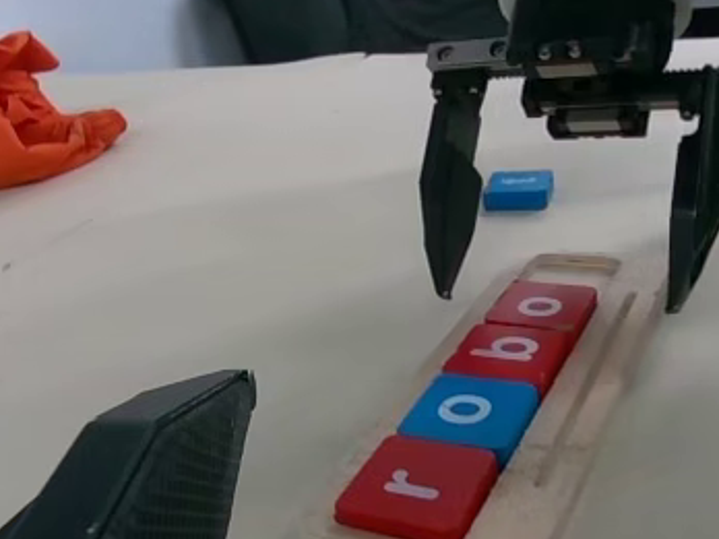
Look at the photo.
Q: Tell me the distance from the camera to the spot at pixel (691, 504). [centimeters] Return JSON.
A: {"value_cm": 17}
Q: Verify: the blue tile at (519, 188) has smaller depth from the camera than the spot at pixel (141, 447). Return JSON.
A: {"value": false}
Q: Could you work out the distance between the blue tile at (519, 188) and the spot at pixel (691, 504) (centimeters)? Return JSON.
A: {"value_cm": 20}
